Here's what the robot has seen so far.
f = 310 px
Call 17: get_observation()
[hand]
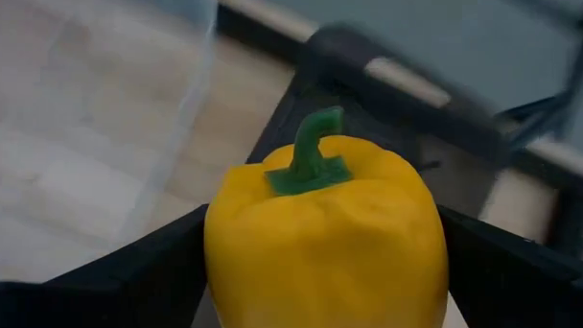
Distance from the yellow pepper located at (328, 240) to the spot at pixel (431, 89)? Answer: Straight line: 0.16 m.
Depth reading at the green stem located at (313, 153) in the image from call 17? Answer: Looks like 0.09 m.
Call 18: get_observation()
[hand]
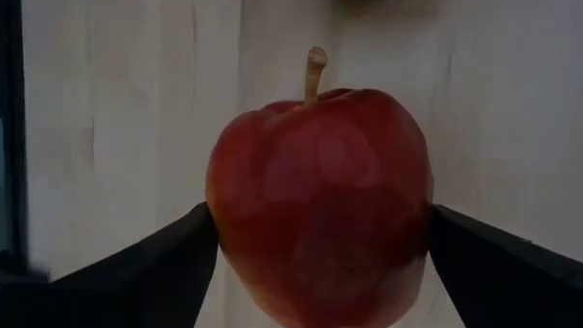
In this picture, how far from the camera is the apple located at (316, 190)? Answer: I'd estimate 0.08 m.
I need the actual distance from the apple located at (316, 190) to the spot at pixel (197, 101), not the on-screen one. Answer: Around 0.10 m.
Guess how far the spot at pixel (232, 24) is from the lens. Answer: 0.14 m, roughly.
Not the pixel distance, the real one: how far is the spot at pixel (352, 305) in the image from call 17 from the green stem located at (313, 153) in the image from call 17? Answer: Roughly 0.04 m.
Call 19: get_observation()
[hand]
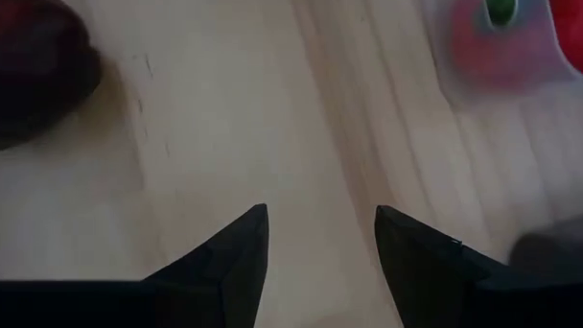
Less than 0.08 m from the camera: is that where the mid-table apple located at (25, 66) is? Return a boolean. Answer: false
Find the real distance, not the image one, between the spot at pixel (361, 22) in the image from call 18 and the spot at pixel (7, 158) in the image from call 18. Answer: Around 0.23 m.
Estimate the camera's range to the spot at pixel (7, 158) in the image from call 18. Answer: The camera is 0.20 m from the spot at pixel (7, 158) in the image from call 18.
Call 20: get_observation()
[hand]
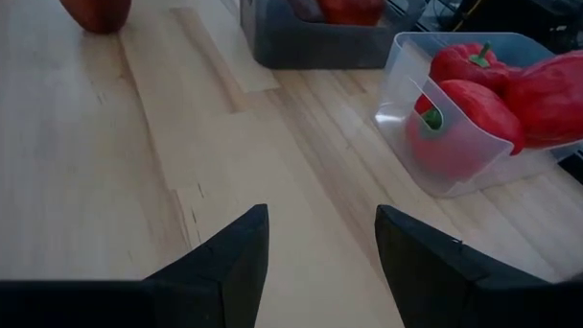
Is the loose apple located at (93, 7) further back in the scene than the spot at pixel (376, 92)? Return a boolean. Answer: false
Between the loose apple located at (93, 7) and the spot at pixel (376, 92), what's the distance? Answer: 0.30 m or so.
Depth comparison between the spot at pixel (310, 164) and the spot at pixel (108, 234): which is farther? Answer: The spot at pixel (310, 164) is deeper.
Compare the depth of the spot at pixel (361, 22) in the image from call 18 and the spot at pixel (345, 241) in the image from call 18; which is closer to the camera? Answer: The spot at pixel (345, 241) in the image from call 18, by the look of it.
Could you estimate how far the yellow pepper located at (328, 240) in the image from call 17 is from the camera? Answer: Roughly 0.07 m.
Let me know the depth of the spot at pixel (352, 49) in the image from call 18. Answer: Estimated at 0.13 m.
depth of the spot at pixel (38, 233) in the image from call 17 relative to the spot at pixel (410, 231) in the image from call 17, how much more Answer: The spot at pixel (38, 233) in the image from call 17 is 0.15 m farther back.
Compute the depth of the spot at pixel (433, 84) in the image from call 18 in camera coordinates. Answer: It's roughly 0.12 m from the lens.
